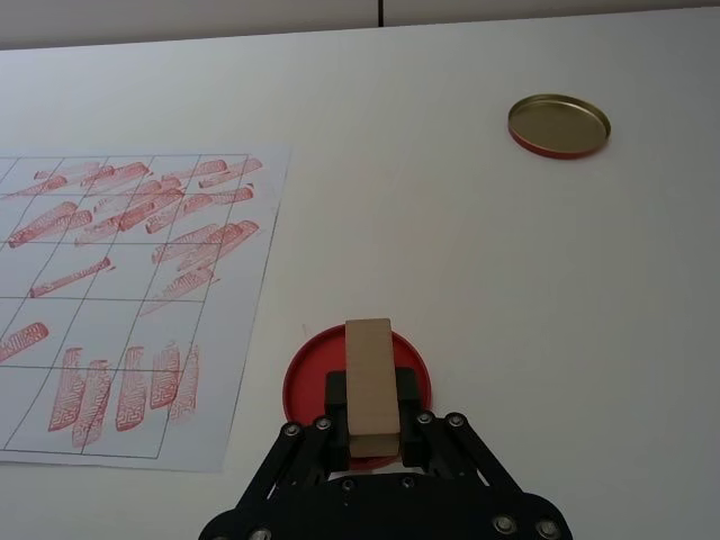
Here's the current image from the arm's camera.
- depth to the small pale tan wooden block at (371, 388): 15.6 cm
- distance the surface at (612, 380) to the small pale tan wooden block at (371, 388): 12.1 cm
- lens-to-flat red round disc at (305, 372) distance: 20.2 cm
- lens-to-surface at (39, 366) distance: 21.4 cm
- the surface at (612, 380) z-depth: 20.1 cm
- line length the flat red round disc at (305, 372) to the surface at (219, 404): 4.1 cm
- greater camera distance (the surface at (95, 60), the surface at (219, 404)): The surface at (95, 60)
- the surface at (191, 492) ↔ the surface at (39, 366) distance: 10.4 cm
